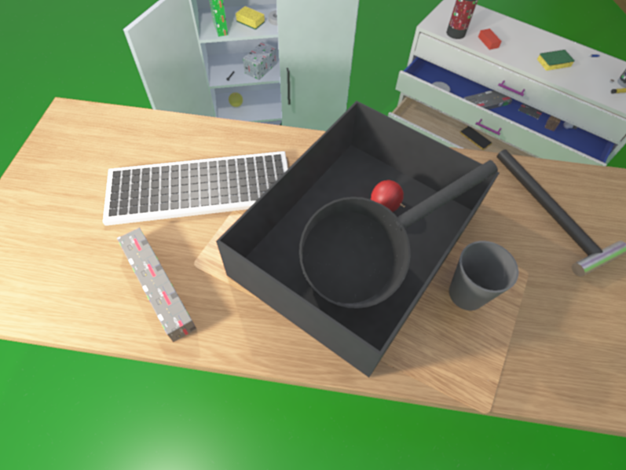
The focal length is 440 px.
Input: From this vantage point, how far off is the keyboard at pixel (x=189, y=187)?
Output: From the lens, the keyboard at pixel (x=189, y=187) is about 861 mm away.
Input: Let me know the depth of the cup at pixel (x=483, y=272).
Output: The cup at pixel (x=483, y=272) sits 754 mm from the camera.
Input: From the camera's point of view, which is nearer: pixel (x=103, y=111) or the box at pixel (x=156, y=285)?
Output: Between pixel (x=103, y=111) and the box at pixel (x=156, y=285), the one more in the foreground is the box at pixel (x=156, y=285).
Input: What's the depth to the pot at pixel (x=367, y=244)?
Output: Measured from the camera, the pot at pixel (x=367, y=244) is 758 mm away.
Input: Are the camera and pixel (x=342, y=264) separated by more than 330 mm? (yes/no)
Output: Yes
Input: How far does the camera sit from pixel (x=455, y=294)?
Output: Looking through the camera, pixel (x=455, y=294) is about 734 mm away.
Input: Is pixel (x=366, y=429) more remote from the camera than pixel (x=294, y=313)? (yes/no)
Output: Yes
